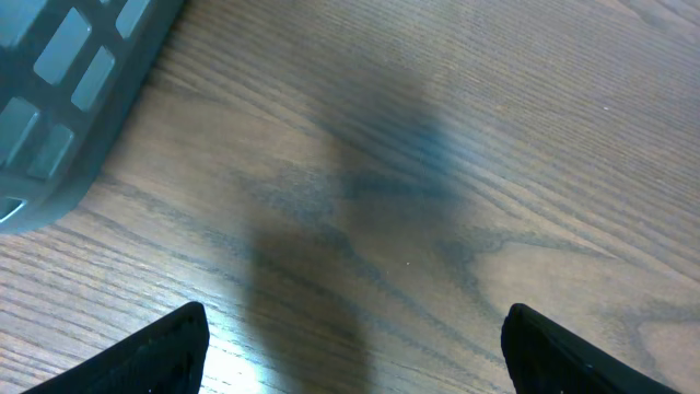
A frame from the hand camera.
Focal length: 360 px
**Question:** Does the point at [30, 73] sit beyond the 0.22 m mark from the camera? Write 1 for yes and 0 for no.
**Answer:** 0

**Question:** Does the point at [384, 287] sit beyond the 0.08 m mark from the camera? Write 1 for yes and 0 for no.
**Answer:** 1

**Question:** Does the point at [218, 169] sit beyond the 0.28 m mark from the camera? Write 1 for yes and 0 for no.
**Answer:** 0

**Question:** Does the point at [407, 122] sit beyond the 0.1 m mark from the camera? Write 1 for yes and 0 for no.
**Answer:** 1

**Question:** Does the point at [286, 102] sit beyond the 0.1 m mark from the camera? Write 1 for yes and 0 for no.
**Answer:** 1

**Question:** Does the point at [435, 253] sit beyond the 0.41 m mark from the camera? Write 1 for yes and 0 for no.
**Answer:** 0

